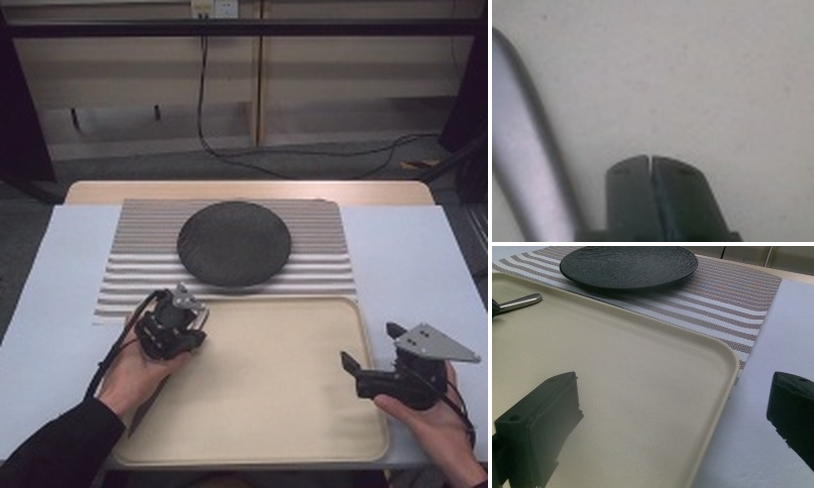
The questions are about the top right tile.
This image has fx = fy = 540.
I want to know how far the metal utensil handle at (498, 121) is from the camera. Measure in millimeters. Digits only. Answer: 115
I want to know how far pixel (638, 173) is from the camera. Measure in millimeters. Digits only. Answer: 93
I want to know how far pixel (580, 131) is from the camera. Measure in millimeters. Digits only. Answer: 119
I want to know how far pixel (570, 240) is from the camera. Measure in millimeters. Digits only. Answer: 91
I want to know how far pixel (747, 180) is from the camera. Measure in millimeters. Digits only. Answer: 119
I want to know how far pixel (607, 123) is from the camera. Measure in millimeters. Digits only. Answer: 121
